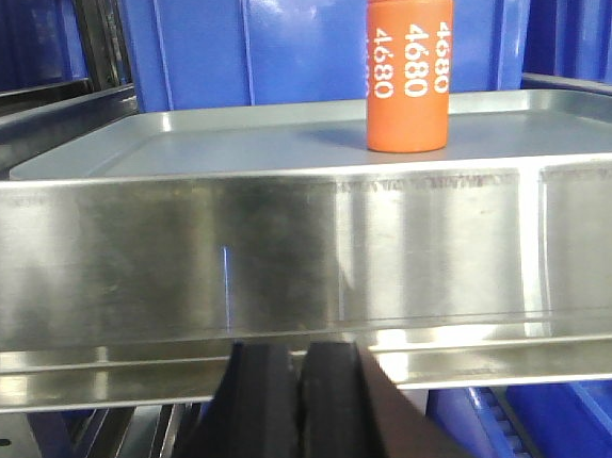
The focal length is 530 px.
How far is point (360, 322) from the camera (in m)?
0.223
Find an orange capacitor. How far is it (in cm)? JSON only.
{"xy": [408, 77], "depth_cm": 27.6}
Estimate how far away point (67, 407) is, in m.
0.238
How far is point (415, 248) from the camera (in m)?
0.214
